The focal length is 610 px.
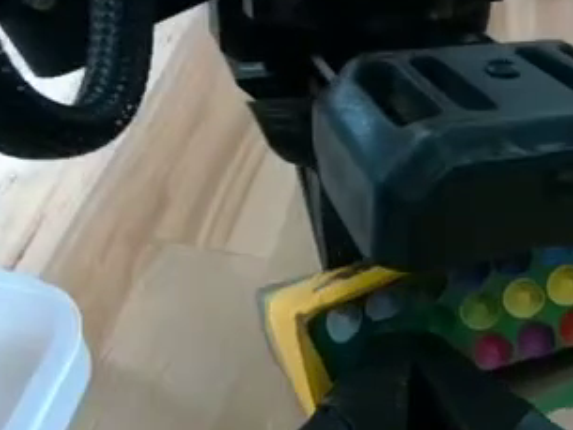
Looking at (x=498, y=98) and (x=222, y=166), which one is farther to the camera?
(x=222, y=166)

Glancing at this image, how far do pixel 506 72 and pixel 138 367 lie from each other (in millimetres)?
152

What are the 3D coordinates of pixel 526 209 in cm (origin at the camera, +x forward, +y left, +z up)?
(8.7, -3.6, 0.1)

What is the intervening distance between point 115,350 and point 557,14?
25.6cm

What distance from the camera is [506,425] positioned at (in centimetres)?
6.4

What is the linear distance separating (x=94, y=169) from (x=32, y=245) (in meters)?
0.040

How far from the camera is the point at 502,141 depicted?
0.083m

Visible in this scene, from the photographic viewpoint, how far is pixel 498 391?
0.242 feet

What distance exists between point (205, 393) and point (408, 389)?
12.9cm

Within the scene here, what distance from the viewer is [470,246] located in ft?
0.287

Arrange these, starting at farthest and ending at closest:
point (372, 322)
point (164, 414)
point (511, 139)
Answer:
point (164, 414) > point (372, 322) > point (511, 139)

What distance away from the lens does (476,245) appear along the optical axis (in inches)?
3.44

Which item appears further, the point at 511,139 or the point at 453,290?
the point at 453,290

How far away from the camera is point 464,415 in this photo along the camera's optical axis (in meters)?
0.068

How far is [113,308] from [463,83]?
6.20 inches

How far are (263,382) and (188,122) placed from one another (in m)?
0.124

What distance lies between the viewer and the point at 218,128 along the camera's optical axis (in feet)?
0.875

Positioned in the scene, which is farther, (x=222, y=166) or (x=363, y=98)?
(x=222, y=166)

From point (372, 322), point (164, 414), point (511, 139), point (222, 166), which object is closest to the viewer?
point (511, 139)

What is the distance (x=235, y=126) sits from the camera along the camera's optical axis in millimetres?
267

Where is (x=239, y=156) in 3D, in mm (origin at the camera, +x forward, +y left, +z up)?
(256, 18, 24)

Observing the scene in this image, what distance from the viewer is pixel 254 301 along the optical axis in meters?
0.213

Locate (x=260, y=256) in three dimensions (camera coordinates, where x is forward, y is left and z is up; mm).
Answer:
(225, 9, -15)
